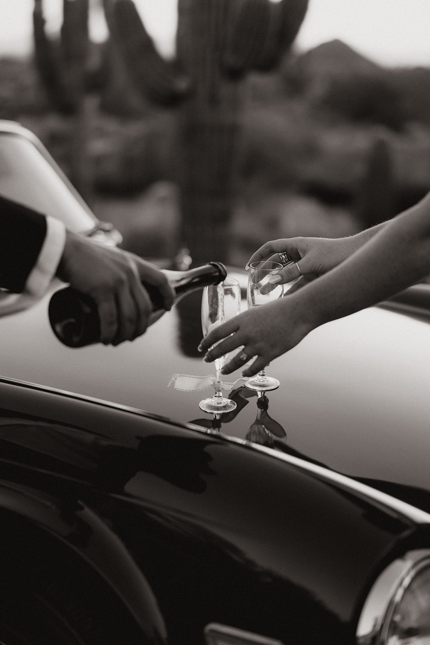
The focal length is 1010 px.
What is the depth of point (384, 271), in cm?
136.5
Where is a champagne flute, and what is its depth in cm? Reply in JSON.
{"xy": [215, 317], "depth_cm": 161.2}
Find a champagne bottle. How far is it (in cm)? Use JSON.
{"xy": [85, 313], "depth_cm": 132.3}
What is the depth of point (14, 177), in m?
2.29
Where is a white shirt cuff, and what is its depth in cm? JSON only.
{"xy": [47, 259], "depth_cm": 132.4}
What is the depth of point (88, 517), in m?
1.29
